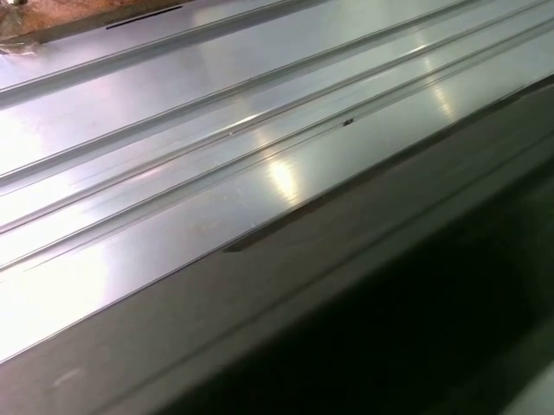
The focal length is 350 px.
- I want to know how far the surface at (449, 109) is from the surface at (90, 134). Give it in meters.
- 0.228 m
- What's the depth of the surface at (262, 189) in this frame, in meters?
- 0.197 m
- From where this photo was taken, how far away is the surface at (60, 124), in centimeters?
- 17.3 cm
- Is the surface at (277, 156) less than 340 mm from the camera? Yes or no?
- Yes
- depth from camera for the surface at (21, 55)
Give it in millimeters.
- 171 mm
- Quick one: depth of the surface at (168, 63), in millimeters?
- 192 mm
